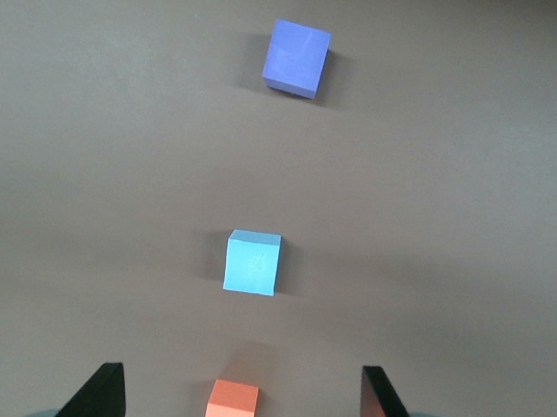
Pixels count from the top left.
Checking alignment with the blue block near (299, 47): does the arm go left or right?
It's right for the blue block near (299, 47).
Please estimate how far the orange block near (232, 404) lies ahead of the gripper tips along its pointing axis. Roughly is fine.
It's 331 mm.
Does the end effector need a leftward or rightward shift to align with the orange block near (232, 404)?
Looks like left.
What's the along-axis gap between the gripper tips and the blue block near (299, 47)? Roughly is fine.
Around 281 mm to go.
